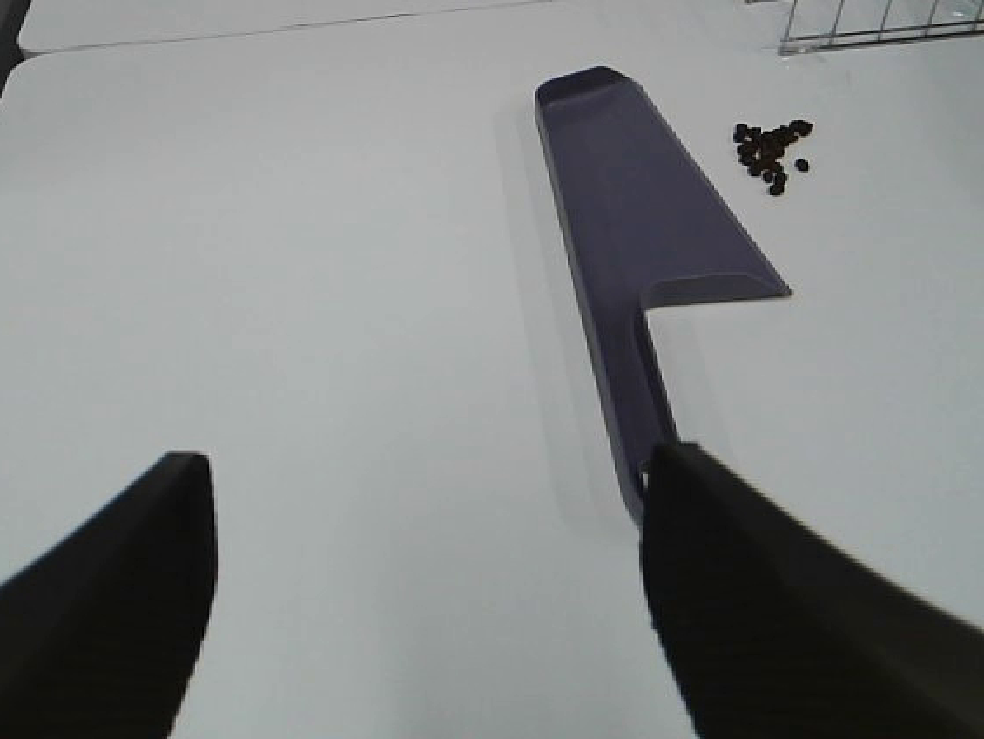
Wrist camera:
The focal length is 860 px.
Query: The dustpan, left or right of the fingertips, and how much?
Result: 133 millimetres to the right
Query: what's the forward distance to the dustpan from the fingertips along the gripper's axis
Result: 380 millimetres
